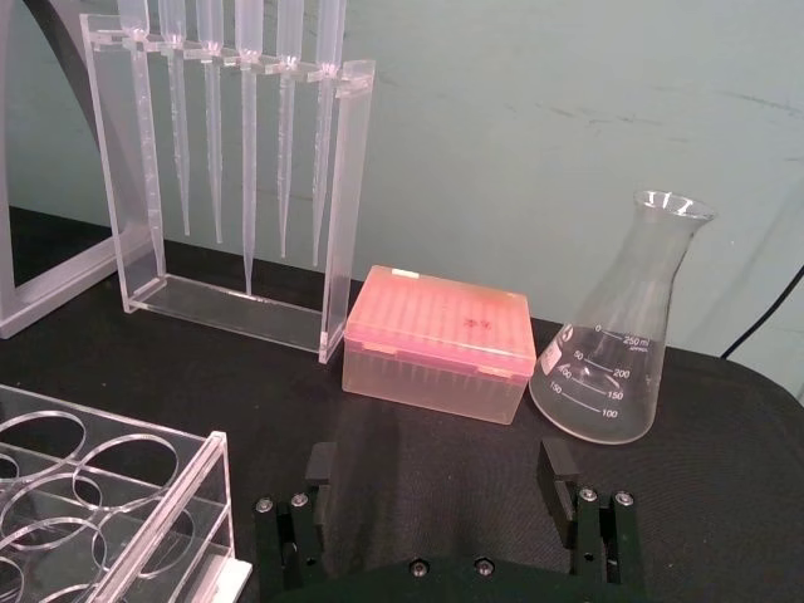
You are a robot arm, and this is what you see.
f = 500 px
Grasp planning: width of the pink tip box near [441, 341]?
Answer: 0.115 meters.
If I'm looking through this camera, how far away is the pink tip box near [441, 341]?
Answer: 0.297 meters.
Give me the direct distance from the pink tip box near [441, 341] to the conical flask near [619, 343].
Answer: 0.105 meters.
